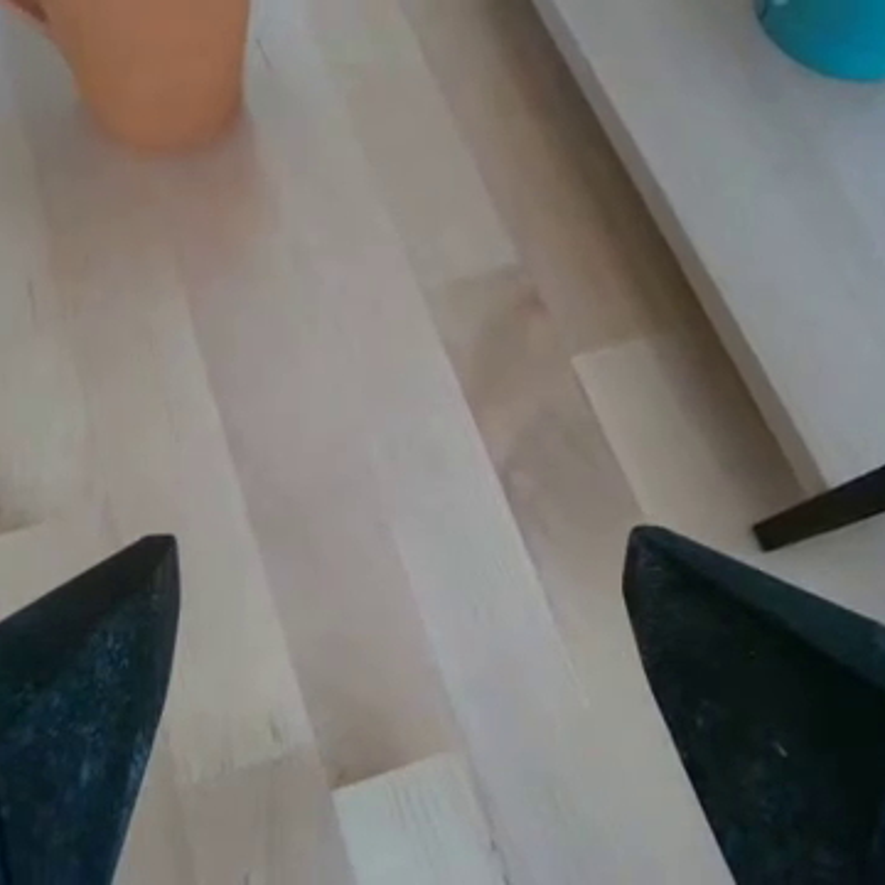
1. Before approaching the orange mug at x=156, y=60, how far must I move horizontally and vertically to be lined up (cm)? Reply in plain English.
Getting the TCP in line with the orange mug at x=156, y=60 takes 7cm left and 9cm up.
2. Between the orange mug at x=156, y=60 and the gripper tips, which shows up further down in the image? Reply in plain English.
The gripper tips are further down in the image.
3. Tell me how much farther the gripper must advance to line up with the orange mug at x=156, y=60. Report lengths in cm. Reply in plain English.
The gripper's remaining advance to be level with the orange mug at x=156, y=60 is 23cm.
